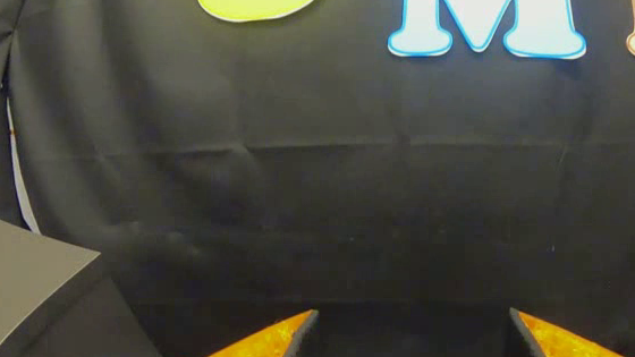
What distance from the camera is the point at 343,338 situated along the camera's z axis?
2.585 feet

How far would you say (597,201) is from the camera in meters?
0.59

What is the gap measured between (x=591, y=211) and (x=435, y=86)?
43.8cm

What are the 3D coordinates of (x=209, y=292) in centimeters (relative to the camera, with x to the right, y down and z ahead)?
(-25.8, 28.8, 78.3)

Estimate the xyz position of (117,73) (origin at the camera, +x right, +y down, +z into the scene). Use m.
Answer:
(-0.426, -0.235, 0.652)

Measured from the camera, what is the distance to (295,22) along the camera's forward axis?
632 mm

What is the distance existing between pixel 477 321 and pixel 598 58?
70.0 cm

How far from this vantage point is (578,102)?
0.55 metres

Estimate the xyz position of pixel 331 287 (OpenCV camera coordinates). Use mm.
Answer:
(21, 262, 755)

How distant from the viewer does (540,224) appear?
2.090 feet

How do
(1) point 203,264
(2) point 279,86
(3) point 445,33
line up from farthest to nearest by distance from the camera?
(1) point 203,264, (2) point 279,86, (3) point 445,33

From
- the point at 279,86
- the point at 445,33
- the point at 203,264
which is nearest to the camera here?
the point at 445,33

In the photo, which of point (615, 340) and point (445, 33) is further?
point (615, 340)

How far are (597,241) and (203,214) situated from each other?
836mm

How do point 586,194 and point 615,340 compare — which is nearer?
point 586,194

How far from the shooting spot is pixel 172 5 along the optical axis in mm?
629

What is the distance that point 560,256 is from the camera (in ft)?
2.12

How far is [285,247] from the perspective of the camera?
746 mm

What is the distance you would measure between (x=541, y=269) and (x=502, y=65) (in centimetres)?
49.6

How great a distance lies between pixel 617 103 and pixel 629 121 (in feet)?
0.17

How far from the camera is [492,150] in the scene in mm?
620

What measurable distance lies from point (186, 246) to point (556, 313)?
33.68 inches

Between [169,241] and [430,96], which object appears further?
[169,241]
